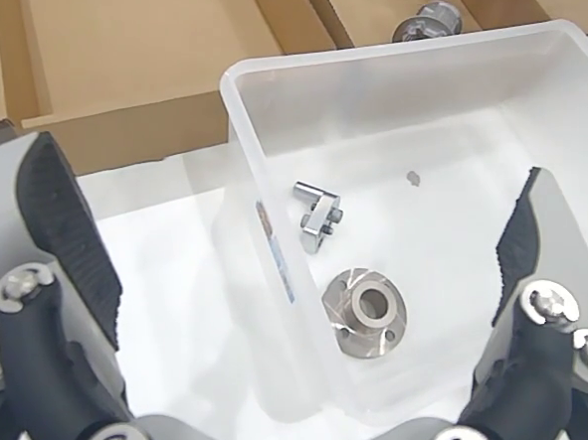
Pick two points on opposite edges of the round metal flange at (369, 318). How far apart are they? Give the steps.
Physical size ≈ 5.6 cm
Opposite edges: (350, 269), (382, 353)
Size in pixels = sqrt((382 - 350)^2 + (353 - 269)^2) = 90 px
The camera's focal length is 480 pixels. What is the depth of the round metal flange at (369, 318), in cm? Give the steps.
Distance = focal length * physical size / size in pixels = 480 * 5.6 / 90 = 29.9 cm
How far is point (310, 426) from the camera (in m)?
0.274
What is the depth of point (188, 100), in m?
0.308
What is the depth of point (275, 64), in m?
0.298
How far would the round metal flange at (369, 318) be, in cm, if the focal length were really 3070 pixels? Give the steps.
Distance = focal length * physical size / size in pixels = 3070 * 5.6 / 90 = 191.0 cm
